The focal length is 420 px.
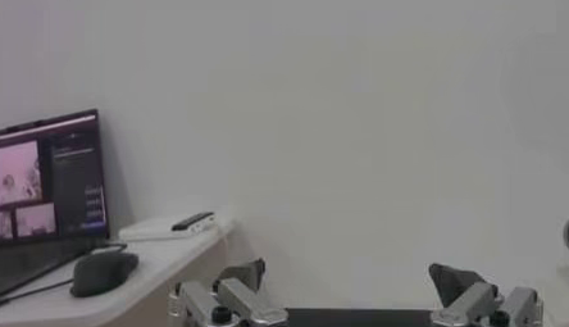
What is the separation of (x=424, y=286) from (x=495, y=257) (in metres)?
0.128

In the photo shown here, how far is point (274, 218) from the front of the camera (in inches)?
30.67

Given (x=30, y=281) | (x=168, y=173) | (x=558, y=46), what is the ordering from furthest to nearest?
(x=168, y=173) → (x=30, y=281) → (x=558, y=46)

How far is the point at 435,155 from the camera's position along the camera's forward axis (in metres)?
0.672

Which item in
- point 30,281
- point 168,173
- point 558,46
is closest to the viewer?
point 558,46

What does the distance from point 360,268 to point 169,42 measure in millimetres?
540

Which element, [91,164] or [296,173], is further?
[91,164]

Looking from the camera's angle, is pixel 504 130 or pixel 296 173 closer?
pixel 504 130

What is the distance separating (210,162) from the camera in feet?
2.655

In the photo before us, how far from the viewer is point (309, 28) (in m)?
0.717

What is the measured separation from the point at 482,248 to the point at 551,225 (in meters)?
0.113

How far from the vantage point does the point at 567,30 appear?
58.1cm

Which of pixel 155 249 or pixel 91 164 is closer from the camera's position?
pixel 155 249

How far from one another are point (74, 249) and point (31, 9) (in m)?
0.493

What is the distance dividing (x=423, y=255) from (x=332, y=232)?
162 millimetres

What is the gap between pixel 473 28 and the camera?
0.628m

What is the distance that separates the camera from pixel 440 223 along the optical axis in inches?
26.84

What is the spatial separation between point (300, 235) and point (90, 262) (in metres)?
0.338

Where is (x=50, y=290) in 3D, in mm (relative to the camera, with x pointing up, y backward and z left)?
(-176, -619, 321)

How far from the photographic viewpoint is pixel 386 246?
71.7 cm

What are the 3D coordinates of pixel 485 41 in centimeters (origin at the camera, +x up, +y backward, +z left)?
(19.0, -62.4, -31.2)

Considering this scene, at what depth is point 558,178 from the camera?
0.611m

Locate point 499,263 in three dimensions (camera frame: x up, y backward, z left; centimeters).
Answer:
(-16.5, -65.7, -35.4)
